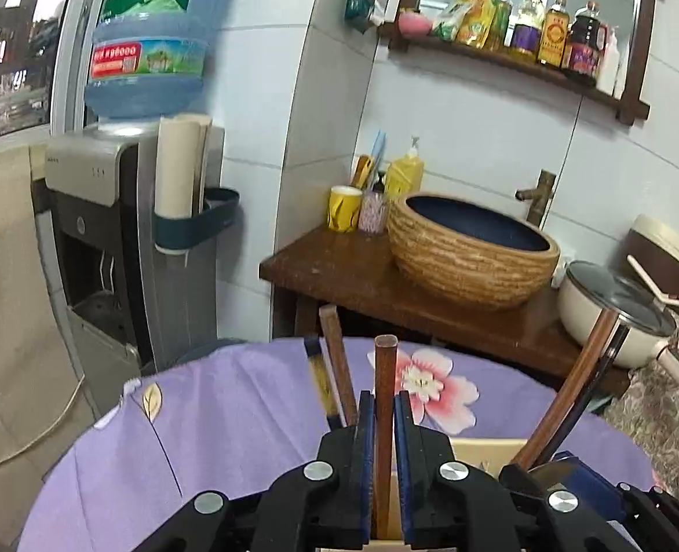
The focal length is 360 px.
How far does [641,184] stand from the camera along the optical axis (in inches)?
28.43

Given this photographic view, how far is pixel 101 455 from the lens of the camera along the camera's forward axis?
26.9 cm

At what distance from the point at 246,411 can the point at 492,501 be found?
1.126ft

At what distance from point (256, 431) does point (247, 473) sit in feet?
0.171

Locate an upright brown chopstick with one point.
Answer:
(384, 387)

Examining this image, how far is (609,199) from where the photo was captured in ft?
2.566

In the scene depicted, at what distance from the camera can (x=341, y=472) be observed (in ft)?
0.261

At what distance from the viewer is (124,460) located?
0.895 ft

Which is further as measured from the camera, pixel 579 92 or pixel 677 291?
pixel 579 92

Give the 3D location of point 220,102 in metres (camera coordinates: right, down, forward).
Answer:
(-0.265, -0.378, 0.679)

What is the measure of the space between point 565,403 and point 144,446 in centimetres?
37.3

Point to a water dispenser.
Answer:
(134, 237)

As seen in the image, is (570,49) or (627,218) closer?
(570,49)

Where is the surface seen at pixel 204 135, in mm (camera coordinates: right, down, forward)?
(-221, -228, 514)

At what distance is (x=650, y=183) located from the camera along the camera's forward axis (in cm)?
70.6

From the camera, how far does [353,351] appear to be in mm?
480

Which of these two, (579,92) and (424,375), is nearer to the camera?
(424,375)

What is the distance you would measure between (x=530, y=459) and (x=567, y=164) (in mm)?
910

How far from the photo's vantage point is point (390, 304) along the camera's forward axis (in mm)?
635
